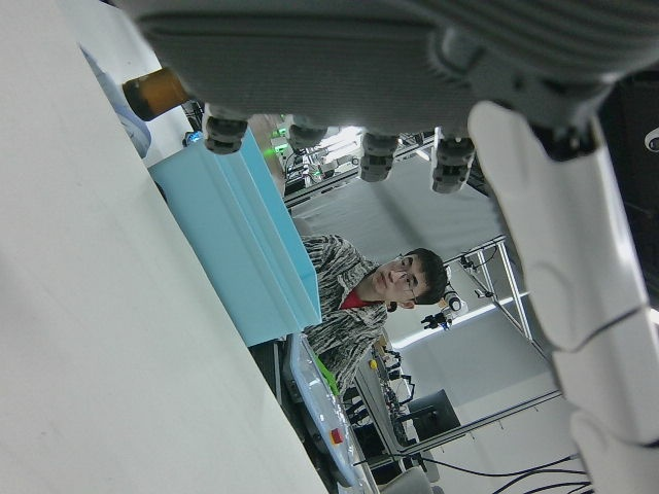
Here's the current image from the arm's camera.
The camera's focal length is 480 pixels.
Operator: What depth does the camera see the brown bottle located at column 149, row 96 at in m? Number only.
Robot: 0.896
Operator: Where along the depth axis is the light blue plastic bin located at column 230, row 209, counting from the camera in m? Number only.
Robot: 0.660
